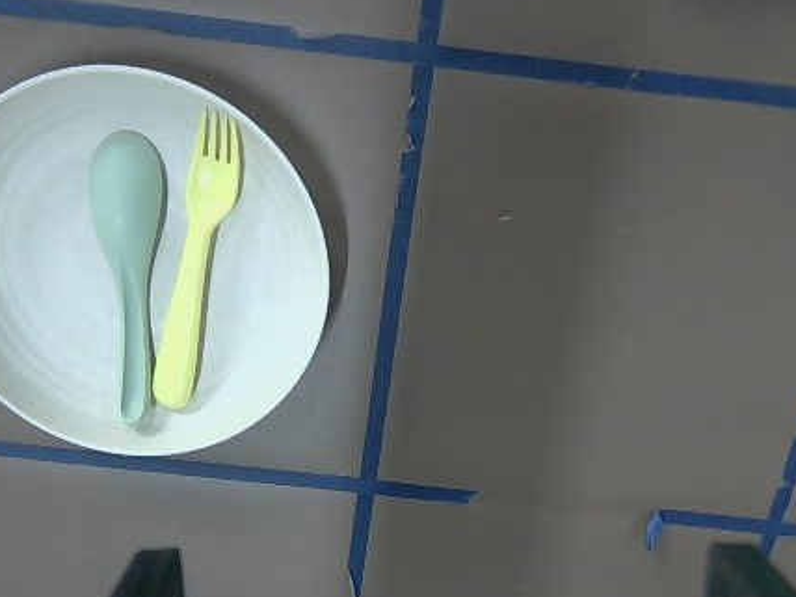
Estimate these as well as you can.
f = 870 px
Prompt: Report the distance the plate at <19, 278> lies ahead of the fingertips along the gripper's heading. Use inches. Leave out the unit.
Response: 11.7

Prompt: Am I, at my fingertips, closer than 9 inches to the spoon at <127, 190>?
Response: no

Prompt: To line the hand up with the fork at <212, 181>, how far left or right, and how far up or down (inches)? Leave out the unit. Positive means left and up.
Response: [+3.9, +2.6]

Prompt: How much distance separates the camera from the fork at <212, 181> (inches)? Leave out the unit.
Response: 16.8

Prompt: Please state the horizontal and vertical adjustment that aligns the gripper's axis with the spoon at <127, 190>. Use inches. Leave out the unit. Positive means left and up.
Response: [+5.5, +2.4]

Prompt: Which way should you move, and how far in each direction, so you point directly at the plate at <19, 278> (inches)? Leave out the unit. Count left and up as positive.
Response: [+8.1, +0.7]

